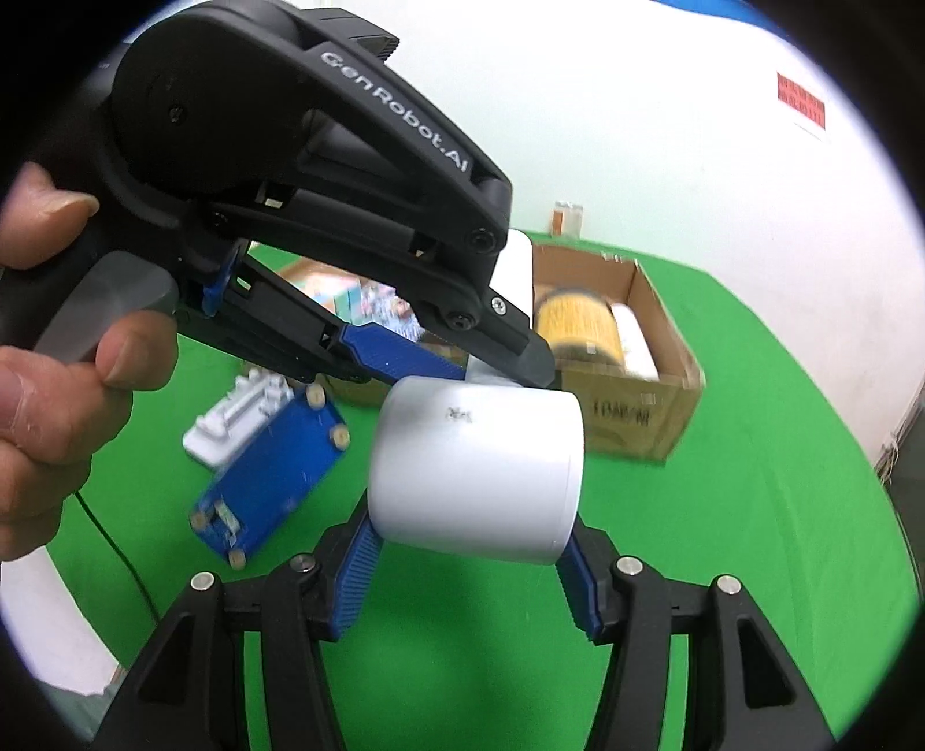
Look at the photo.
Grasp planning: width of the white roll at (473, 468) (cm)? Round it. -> about 6 cm
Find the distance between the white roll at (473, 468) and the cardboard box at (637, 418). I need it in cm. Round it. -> about 17 cm
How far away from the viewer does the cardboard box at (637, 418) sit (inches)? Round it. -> about 9 in
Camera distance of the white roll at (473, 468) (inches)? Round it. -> about 4 in
